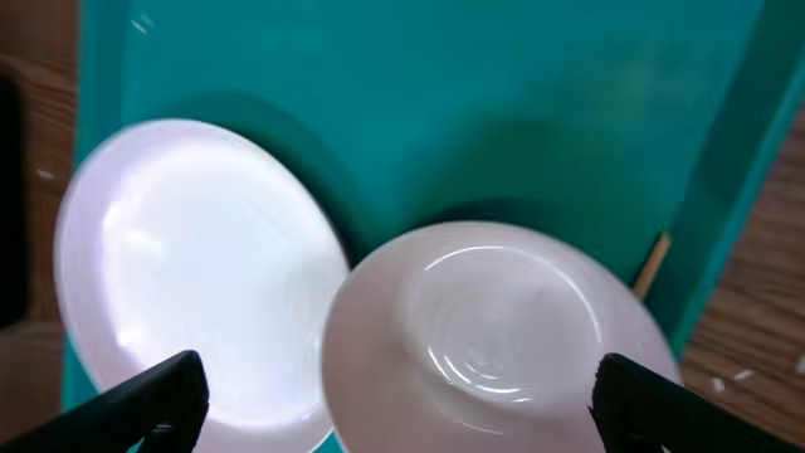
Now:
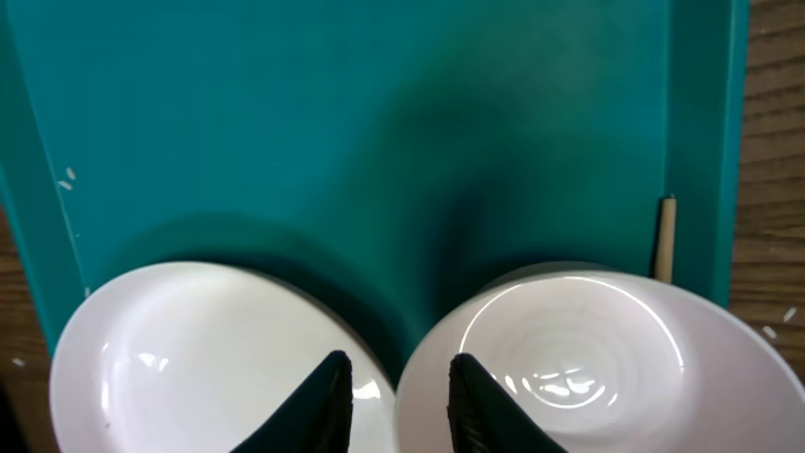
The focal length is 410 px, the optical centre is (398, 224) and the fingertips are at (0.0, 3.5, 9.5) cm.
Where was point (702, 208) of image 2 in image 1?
[698, 247]
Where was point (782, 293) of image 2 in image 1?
[742, 353]
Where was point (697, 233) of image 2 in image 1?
[684, 269]
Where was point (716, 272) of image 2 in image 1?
[687, 309]
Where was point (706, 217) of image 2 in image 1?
[699, 256]
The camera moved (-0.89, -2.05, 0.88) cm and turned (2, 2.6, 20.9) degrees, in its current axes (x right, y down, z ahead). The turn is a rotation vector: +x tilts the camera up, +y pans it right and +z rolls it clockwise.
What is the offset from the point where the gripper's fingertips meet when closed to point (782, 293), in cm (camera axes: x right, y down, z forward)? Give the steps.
In image 1: (742, 353)
Lens distortion: small
Without the rotation = (742, 353) rotated by (-2, -2.6, -20.9) degrees = (738, 239)
Parallax in y = 239 - 293 = -54 px
Pixels from centre = 239 - 224 = 15 px
Depth = (focal length · move down - pixels from centre · move ahead) / parallax = (410 · (-2.05) - 15 · 0.88) / (-54) = (-840.5 - 13.2) / (-54) = -853.7 / (-54) = 15.8 cm
Right of the camera ≈ 15.0 cm
Down from the camera ≈ 2.7 cm
From the fingertips = (right, down, depth) - fingertips = (15.0, 2.7, 15.8) - (0.0, 3.5, 9.5) = (15.0, -0.8, 6.3) cm
Is that point where the fingertips would close? no
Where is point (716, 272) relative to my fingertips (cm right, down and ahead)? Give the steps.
In image 1: (687, 309)
Lens distortion: small
Without the rotation = (687, 309) rotated by (-2, -2.6, -20.9) degrees = (675, 218)
Parallax in y = 218 - 272 = -54 px
Pixels from centre = 218 - 224 = -6 px
Depth = (focal length · move down - pixels from centre · move ahead) / parallax = (410 · (-2.05) - (-6) · 0.88) / (-54) = (-840.5 - (-5.28)) / (-54) = -835.22 / (-54) = 15.5 cm
Right of the camera ≈ 12.2 cm
Down from the camera ≈ 1.8 cm
From the fingertips = (right, down, depth) - fingertips = (12.2, 1.8, 15.5) - (0.0, 3.5, 9.5) = (12.2, -1.7, 6.0) cm
Is that point where the fingertips would close? no
